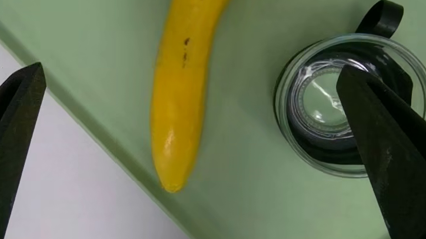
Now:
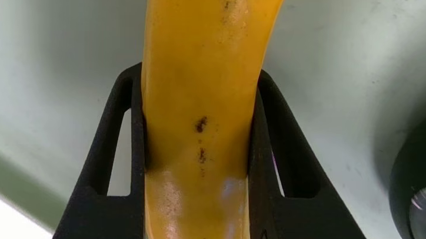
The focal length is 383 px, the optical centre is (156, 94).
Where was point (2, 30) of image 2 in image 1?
[79, 20]
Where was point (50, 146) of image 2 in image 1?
[93, 85]
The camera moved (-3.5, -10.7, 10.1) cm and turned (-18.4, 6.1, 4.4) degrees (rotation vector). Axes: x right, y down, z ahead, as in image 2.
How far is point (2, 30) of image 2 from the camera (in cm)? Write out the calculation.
In image 1: (79, 20)
Lens distortion: small
Without the rotation = (79, 20) rotated by (18.4, -6.1, -4.4) degrees = (11, -117)
Shift in y = -117 − 30 = -147 px
Pixels from centre = -117 − 94 = -211 px
Depth = (focal length × move down − pixels from centre × move ahead) ÷ shift = (383 × (-10.7) − (-211) × 10.1) ÷ (-147) = (-4098.1 − (-2131.1)) ÷ (-147) = -1967 ÷ (-147) = 13.4 cm
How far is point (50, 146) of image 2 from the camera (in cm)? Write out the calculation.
In image 1: (93, 85)
Lens distortion: small
Without the rotation = (93, 85) rotated by (18.4, -6.1, -4.4) degrees = (39, -38)
Shift in y = -38 − 146 = -184 px
Pixels from centre = -38 − 94 = -132 px
Depth = (focal length × move down − pixels from centre × move ahead) ÷ shift = (383 × (-10.7) − (-132) × 10.1) ÷ (-184) = (-4098.1 − (-1333.2)) ÷ (-184) = -2764.9 ÷ (-184) = 15.0 cm
